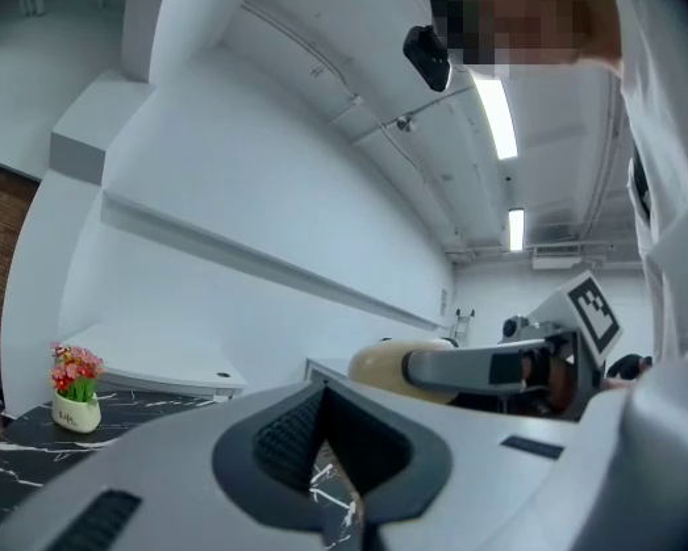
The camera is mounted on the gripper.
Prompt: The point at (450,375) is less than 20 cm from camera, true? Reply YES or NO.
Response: YES.

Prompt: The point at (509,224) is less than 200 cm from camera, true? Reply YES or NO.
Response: NO.

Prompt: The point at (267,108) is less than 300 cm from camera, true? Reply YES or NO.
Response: YES.

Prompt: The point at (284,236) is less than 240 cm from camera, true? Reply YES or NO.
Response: YES.

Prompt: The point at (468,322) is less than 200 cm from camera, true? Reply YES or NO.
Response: NO.

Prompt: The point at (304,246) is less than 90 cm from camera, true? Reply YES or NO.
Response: NO.

